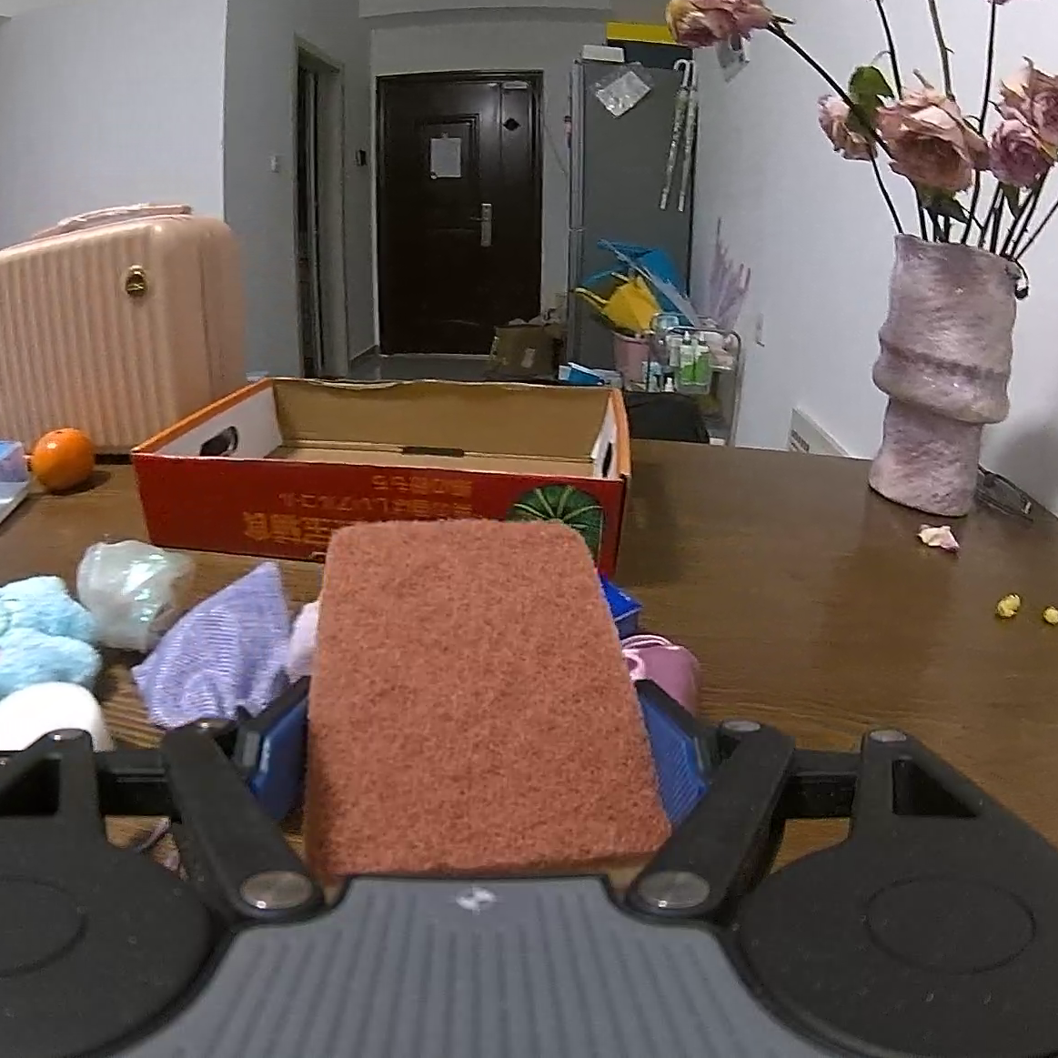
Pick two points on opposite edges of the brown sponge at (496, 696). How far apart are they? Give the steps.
Real size ≈ 6.2 cm
Opposite edges: (311, 701), (633, 693)
Apparent size = √((633 - 311)² + (701 - 693)²) = 322 px
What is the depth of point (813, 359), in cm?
133.4
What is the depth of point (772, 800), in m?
0.07
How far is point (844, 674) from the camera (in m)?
0.32
